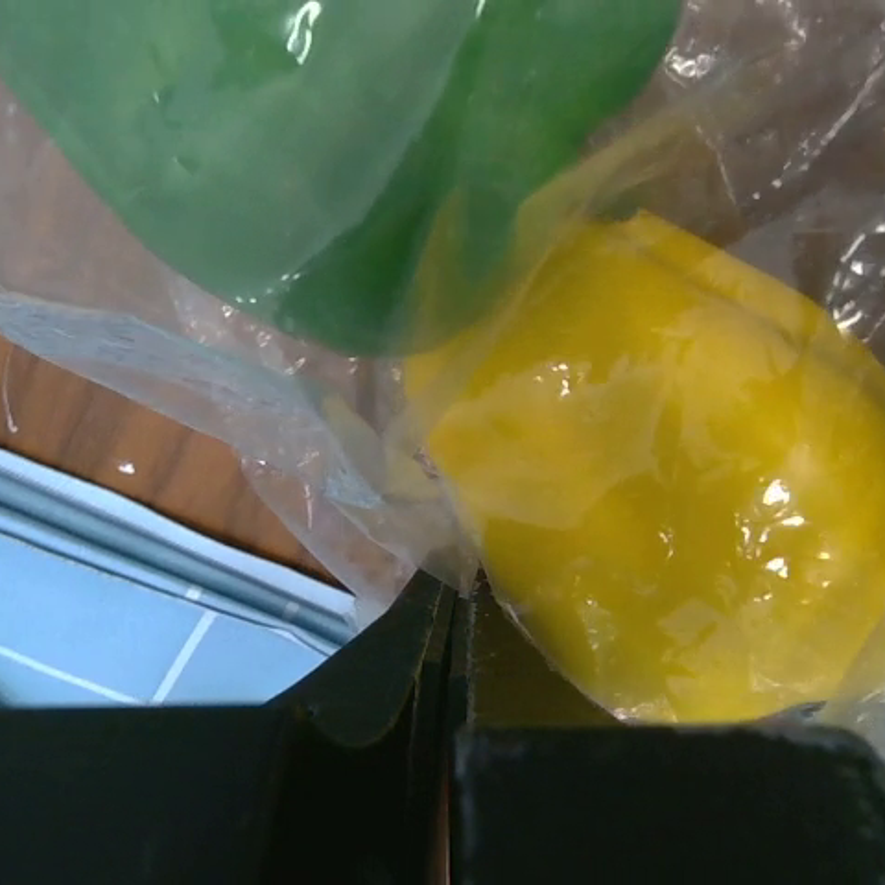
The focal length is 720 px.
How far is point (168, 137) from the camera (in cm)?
12.9
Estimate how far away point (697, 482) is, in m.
0.12
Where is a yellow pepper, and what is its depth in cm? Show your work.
Location: (666, 447)
Opposite edges: (533, 277), (842, 679)
Apparent size = √((842 - 533)² + (679 - 277)²) = 507 px
Physical size ≈ 8.9 cm
Depth = focal length × physical size / apparent size = 720 × 8.9 / 507 = 12.6 cm
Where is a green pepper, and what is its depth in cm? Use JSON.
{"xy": [281, 146], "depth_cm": 12.7}
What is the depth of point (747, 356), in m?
0.12
